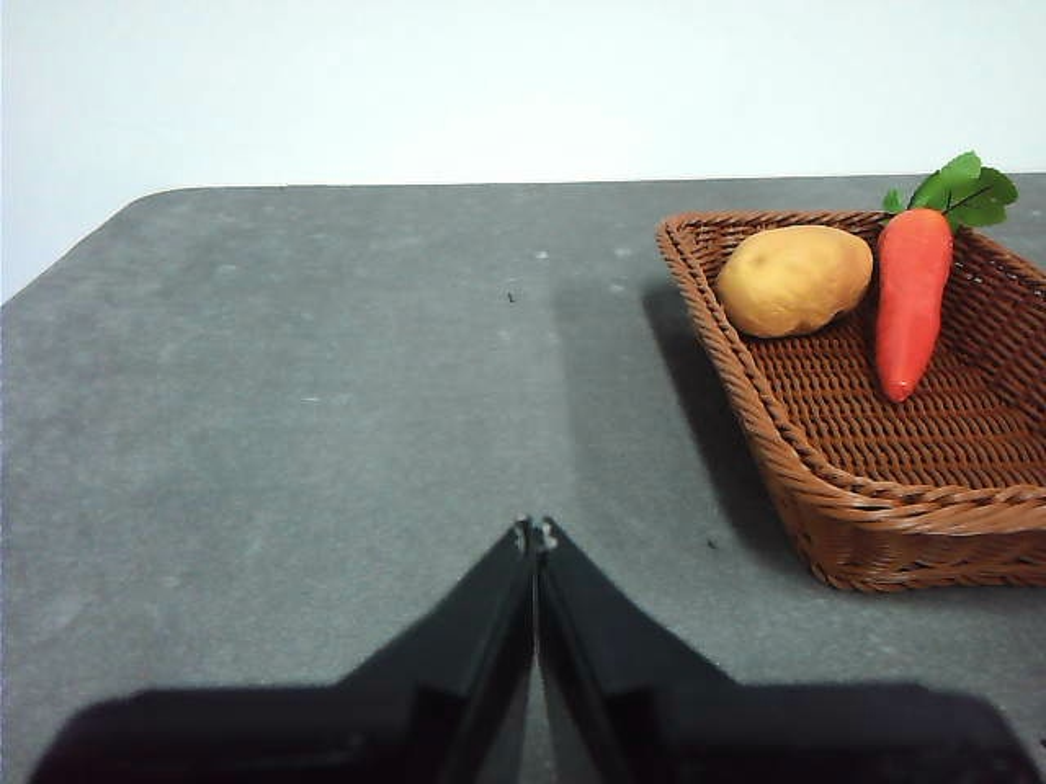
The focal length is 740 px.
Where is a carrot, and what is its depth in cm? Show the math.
Pixel: (917, 237)
Endpoints: (880, 304), (940, 305)
Apparent size = sqrt((940 - 880)^2 + (305 - 304)^2) = 60 px
Actual size ≈ 3.1 cm
Distance from the camera = focal length * actual size / apparent size = 740 * 3.1 / 60 = 38.2 cm
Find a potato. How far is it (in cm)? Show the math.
Pixel: (790, 278)
Endpoints: (789, 228), (800, 333)
Apparent size = sqrt((800 - 789)^2 + (333 - 228)^2) = 106 px
Actual size ≈ 6.0 cm
Distance from the camera = focal length * actual size / apparent size = 740 * 6.0 / 106 = 41.9 cm
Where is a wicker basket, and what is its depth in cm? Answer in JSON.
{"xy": [917, 494], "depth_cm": 23.2}
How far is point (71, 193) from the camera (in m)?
0.718
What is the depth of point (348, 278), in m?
0.538
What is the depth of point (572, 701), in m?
0.090
